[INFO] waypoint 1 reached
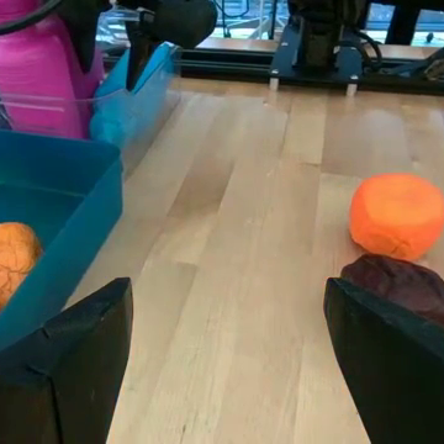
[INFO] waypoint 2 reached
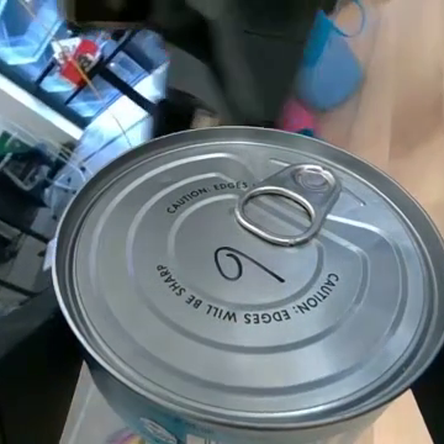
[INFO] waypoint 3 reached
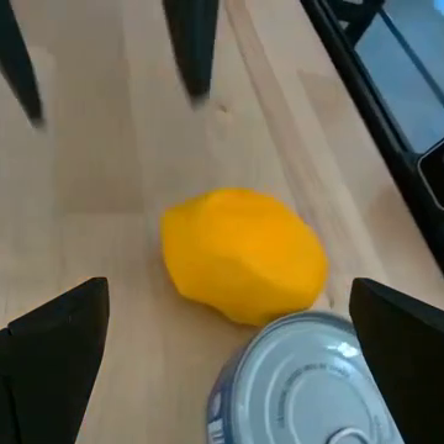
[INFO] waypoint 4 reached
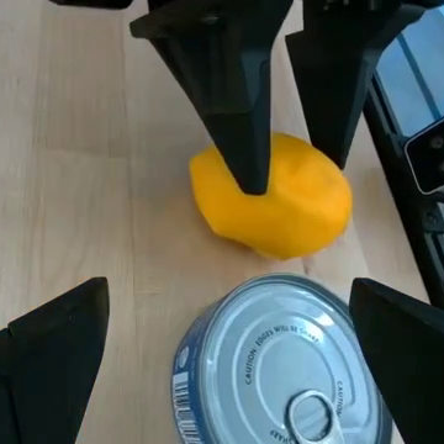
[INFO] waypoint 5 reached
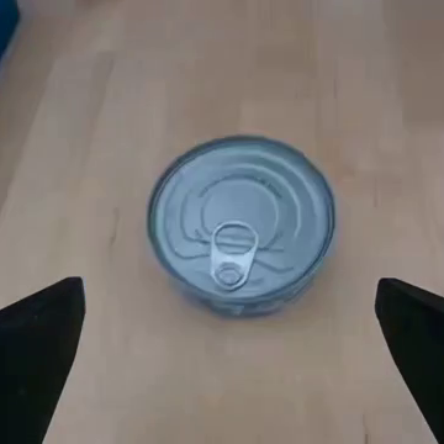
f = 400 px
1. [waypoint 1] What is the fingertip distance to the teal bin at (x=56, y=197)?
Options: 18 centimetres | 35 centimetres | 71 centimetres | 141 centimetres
35 centimetres
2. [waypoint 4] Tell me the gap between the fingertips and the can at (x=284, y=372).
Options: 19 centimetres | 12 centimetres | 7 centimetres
7 centimetres
